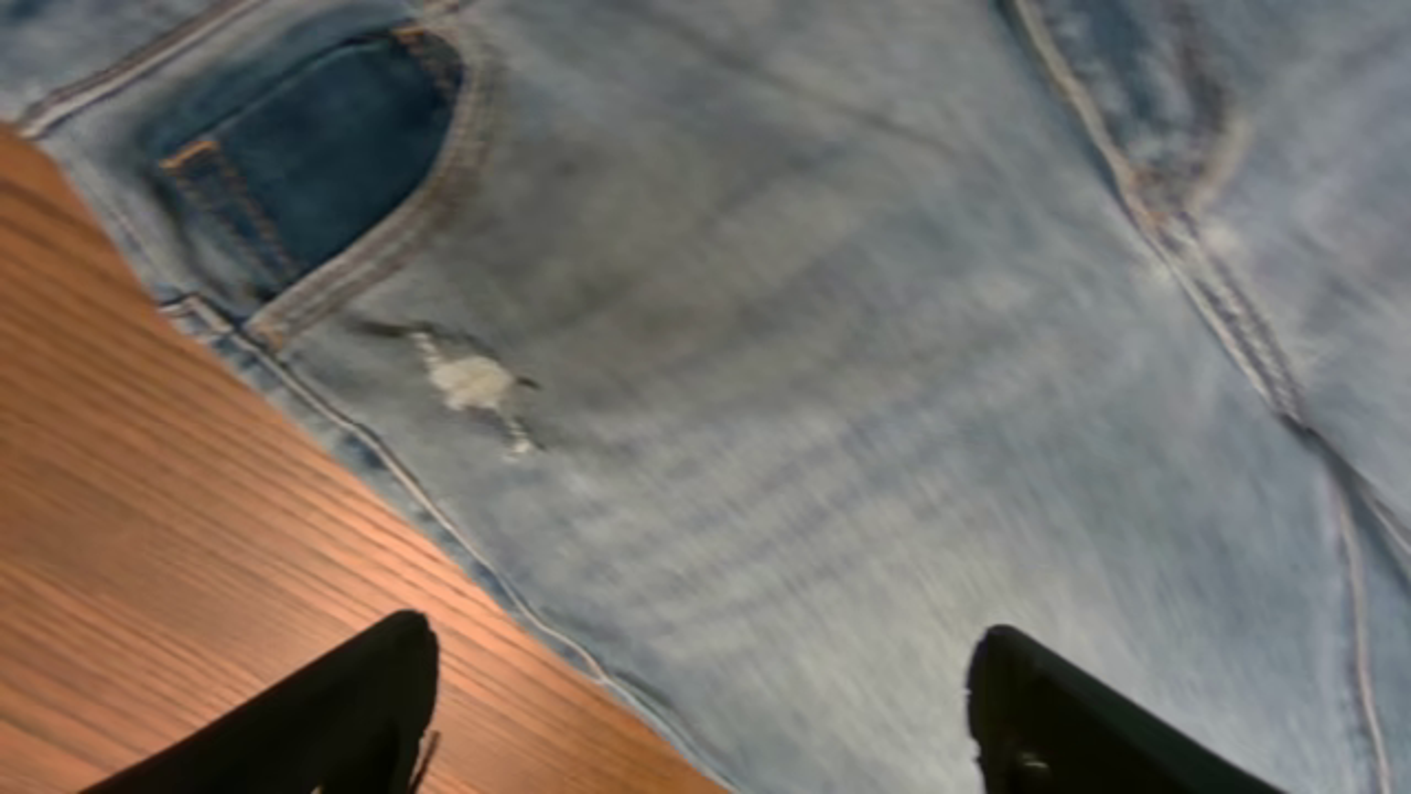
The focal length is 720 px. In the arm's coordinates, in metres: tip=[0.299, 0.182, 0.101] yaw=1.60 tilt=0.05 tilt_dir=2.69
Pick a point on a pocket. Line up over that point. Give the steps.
Pocket: at (296, 153)
Spot straight below the gripper: (695, 360)
Offset right in the picture ≈ -0.096 m
Offset up in the picture ≈ 0.054 m
Picture right, in the arm's axes = (cos(yaw), sin(yaw)) = (cos(1.60), sin(1.60)) = (-0.029, 1.000)
Picture up, in the arm's axes = (-sin(yaw), cos(yaw)) = (-1.000, -0.029)
Move = offset right × picture right + offset up × picture up = -0.096 × (-0.029, 1.000) + 0.054 × (-1.000, -0.029) = (-0.051, -0.098) m
New position = tip + move = (0.299, 0.182) + (-0.051, -0.098) = (0.248, 0.084) m
Distance to move = √((-0.051)² + (-0.098)²) = 0.110 m
Lined up before moving (within 0.02 m)? 0.110 ≥ 0.02, so no
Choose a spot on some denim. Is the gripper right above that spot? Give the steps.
Denim: at (834, 320)
Spot straight below the gripper: (695, 360)
Offset right in the picture ≈ 0.037 m
Offset up in the picture ≈ 0.012 m
Picture right, in the arm's axes = (cos(yaw), sin(yaw)) = (cos(1.60), sin(1.60)) = (-0.029, 1.000)
Picture up, in the arm's axes = (-sin(yaw), cos(yaw)) = (-1.000, -0.029)
Move = offset right × picture right + offset up × picture up = 0.037 × (-0.029, 1.000) + 0.012 × (-1.000, -0.029) = (-0.013, 0.037) m
New position = tip + move = (0.299, 0.182) + (-0.013, 0.037) = (0.286, 0.219) m
Distance to move = √((-0.013)² + 0.037²) = 0.039 m
Lined up (within 0.02 m)? 0.039 ≥ 0.02, so no
